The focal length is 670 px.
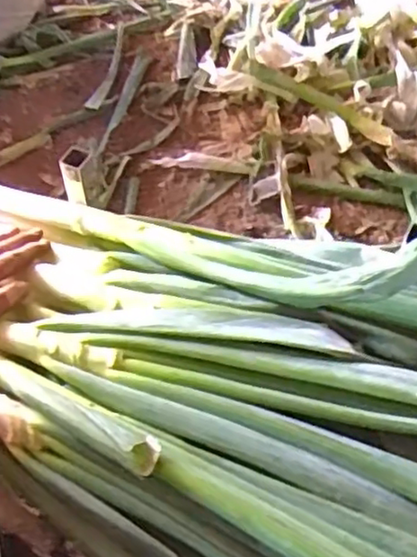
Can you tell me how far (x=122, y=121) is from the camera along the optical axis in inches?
50.53

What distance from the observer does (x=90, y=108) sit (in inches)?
50.80

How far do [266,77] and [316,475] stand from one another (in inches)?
38.13

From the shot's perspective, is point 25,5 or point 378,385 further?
point 25,5

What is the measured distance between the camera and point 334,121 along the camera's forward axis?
48.57 inches

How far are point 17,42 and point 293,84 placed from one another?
1.910 feet

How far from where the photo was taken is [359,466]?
1.572ft

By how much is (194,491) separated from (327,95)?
3.143 ft

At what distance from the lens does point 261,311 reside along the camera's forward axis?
0.568 m

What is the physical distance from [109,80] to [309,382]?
97.4 cm

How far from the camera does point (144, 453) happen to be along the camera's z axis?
1.564ft

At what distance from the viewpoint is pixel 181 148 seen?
1.243m

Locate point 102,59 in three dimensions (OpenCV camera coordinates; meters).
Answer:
(-0.223, -0.460, 1.390)

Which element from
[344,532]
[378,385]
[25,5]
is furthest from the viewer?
[25,5]

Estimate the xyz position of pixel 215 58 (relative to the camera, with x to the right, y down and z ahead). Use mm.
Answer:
(14, -452, 1367)

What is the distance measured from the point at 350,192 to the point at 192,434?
2.408ft

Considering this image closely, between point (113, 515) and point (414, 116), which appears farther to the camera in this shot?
point (414, 116)

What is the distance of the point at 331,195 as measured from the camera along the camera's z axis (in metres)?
1.174

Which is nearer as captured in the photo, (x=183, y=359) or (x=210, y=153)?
(x=183, y=359)

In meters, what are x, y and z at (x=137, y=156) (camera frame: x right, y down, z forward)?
(-0.131, -0.226, 1.230)

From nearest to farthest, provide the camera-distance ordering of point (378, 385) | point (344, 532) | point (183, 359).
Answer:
point (344, 532), point (378, 385), point (183, 359)

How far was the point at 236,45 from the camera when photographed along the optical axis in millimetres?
1360

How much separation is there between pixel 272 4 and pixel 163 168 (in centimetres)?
49.4
